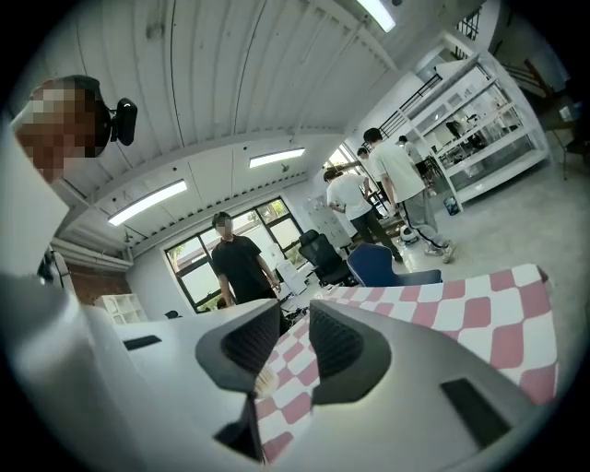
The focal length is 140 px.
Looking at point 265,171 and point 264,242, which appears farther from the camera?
point 264,242

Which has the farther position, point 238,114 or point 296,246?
point 296,246

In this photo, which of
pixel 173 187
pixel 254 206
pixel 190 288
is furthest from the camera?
pixel 254 206

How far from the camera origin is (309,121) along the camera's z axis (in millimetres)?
2308

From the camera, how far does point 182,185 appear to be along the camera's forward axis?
1533 mm

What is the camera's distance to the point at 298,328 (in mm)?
556

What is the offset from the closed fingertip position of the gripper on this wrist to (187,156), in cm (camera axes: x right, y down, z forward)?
(-137.0, -104.2, 127.4)

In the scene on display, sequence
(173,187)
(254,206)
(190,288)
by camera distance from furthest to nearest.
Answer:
(254,206), (190,288), (173,187)

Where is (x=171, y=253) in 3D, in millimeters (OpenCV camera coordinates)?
(-3078, 494, 2784)

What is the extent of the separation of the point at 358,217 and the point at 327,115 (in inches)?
90.90

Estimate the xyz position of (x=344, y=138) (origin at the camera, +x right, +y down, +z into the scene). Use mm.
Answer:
(1309, -2521, 3169)

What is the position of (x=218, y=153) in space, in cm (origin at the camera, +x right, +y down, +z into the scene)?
(-121.8, -127.9, 188.1)

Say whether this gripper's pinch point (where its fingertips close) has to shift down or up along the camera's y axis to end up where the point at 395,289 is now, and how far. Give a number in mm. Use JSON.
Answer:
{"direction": "down", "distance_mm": 149}

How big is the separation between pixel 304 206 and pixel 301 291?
2.194 meters

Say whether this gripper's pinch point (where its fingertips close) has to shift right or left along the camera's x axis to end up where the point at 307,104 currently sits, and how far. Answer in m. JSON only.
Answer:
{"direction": "right", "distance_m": 0.217}

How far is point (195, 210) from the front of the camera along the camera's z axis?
2853mm

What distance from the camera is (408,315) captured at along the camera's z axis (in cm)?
28.4

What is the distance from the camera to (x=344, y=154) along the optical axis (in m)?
6.078

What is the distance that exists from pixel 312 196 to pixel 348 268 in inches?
128.22

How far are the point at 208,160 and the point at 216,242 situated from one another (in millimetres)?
2096

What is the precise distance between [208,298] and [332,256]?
3.033 meters

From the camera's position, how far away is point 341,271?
1821 mm

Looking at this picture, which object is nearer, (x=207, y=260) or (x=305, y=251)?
(x=305, y=251)

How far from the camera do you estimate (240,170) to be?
2.607 m

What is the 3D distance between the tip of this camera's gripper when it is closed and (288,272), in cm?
318.9

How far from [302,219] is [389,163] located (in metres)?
2.941

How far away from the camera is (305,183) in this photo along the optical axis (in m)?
4.608
